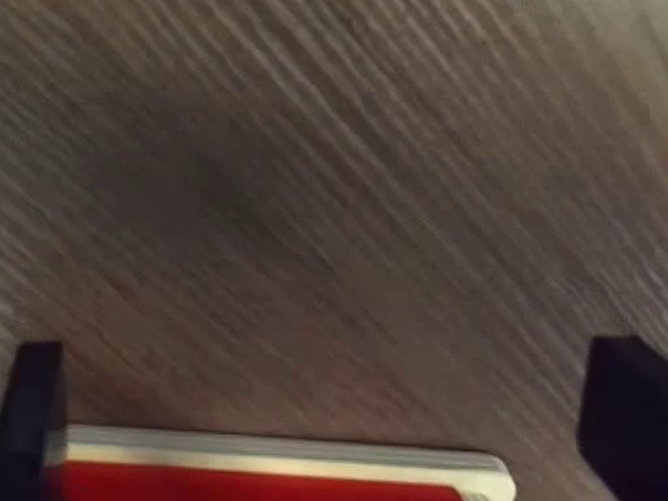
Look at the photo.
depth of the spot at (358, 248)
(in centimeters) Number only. 23.6
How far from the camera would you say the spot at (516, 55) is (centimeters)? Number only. 22.1
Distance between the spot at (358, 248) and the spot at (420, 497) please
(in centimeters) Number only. 6.8
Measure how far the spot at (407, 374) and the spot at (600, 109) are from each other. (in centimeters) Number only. 8.0
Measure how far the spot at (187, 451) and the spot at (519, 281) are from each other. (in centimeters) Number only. 9.4
